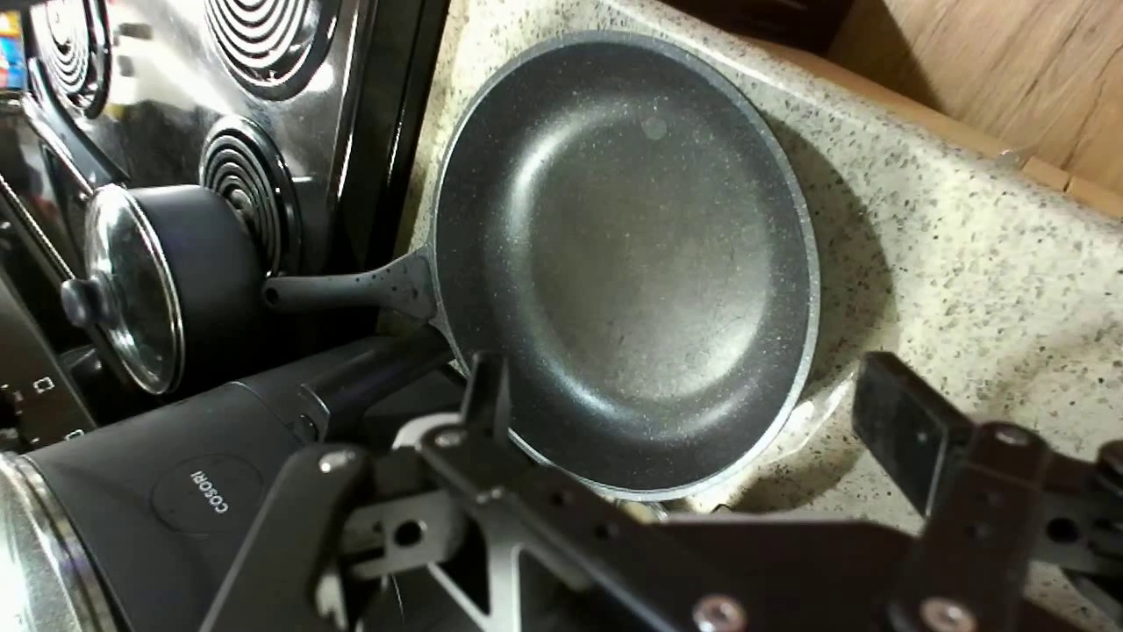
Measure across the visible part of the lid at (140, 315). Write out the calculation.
Actual span ≈ 18.5 cm
Edge pixels: (110, 185), (158, 393)
Span in the image = √((158 - 110)² + (393 - 185)²) = 213 px
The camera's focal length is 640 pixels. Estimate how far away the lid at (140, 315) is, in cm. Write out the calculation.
Depth = focal length × actual span / span in the image = 640 × 18.5 / 213 = 55.6 cm
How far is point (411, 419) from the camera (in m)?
0.467
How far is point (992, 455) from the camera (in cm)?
11.2
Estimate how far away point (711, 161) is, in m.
0.368
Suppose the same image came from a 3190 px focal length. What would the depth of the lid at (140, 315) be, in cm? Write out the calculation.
Depth = focal length × actual span / span in the image = 3190 × 18.5 / 213 = 277.1 cm
